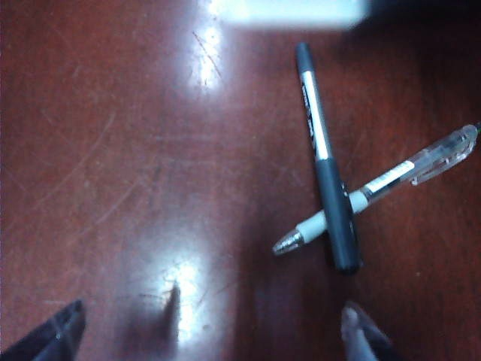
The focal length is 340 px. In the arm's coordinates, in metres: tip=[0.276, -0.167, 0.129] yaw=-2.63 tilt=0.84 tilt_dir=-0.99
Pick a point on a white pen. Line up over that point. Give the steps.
White pen: at (441, 156)
Going straight down, the gripper lands at: (239, 309)
Offset right in the picture ≈ 0.111 m
Offset up in the picture ≈ 0.084 m
Picture right, in the arm's axes = (cos(yaw), sin(yaw)) = (cos(-2.63), sin(-2.63)) = (-0.872, -0.490)
Picture up, in the arm's axes = (-sin(yaw), cos(yaw)) = (0.490, -0.872)
Move = offset right × picture right + offset up × picture up = 0.111 × (-0.872, -0.490) + 0.084 × (0.490, -0.872) = (-0.056, -0.128) m
Goal = tip + move = (0.276, -0.167) + (-0.056, -0.128) = (0.220, -0.295) m
Distance to move = √((-0.056)² + (-0.128)²) = 0.140 m
Lined up before moving (within 0.02 m)? 0.140 ≥ 0.02, so no
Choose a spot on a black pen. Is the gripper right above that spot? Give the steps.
Black pen: at (334, 197)
Going straight down, the gripper lands at: (239, 309)
Offset right in the picture ≈ 0.048 m
Offset up in the picture ≈ 0.055 m
Picture right, in the arm's axes = (cos(yaw), sin(yaw)) = (cos(-2.63), sin(-2.63)) = (-0.872, -0.490)
Picture up, in the arm's axes = (-sin(yaw), cos(yaw)) = (0.490, -0.872)
Move = offset right × picture right + offset up × picture up = 0.048 × (-0.872, -0.490) + 0.055 × (0.490, -0.872) = (-0.015, -0.071) m
Goal = tip + move = (0.276, -0.167) + (-0.015, -0.071) = (0.261, -0.238) m
Distance to move = √((-0.015)² + (-0.071)²) = 0.073 m
Lined up (within 0.02 m)? 0.073 ≥ 0.02, so no
